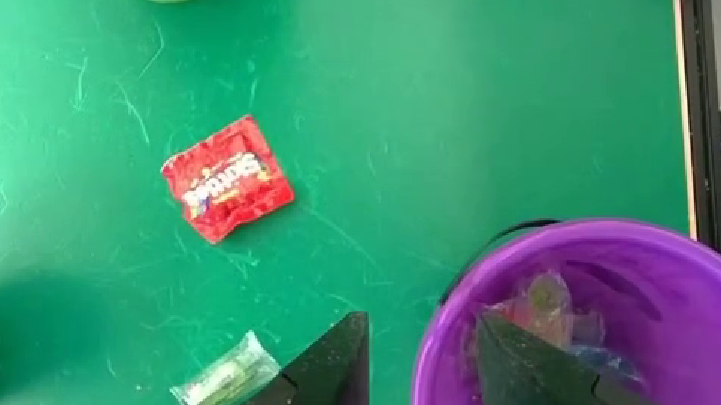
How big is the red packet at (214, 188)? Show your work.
Physical span ~ 7.4 cm
Endpoints: (182, 206), (272, 156)
Span in the image = sqrt((272 - 182)**2 + (206 - 156)**2) = 103 px
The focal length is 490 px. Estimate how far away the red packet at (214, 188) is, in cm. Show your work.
Distance = focal length * physical span / span in the image = 490 * 7.4 / 103 = 35.2 cm
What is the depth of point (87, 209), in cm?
36.8
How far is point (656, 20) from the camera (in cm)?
34.0
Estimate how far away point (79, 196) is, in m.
0.368
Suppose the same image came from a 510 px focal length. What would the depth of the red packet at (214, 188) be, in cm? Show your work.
Distance = focal length * physical span / span in the image = 510 * 7.4 / 103 = 36.6 cm
